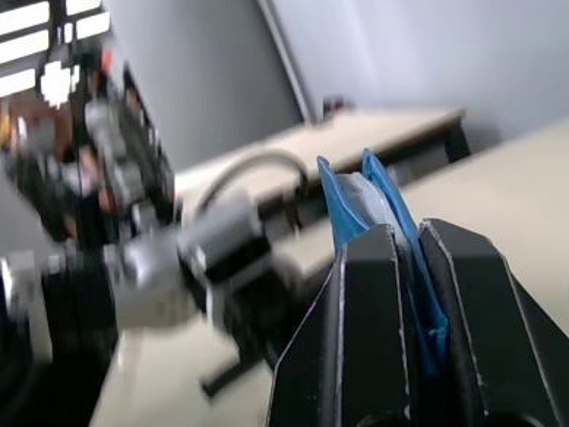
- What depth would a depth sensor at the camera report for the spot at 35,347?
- It's 0.357 m away.
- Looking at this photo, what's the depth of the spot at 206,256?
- Approximately 0.333 m.
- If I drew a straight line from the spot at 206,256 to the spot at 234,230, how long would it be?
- Straight line: 0.021 m.
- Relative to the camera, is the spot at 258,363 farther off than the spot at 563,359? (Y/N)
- Y
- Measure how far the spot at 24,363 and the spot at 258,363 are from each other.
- Close to 0.138 m.
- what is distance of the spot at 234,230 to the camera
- Looks like 0.336 m.
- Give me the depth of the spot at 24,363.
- It's roughly 0.359 m from the lens.
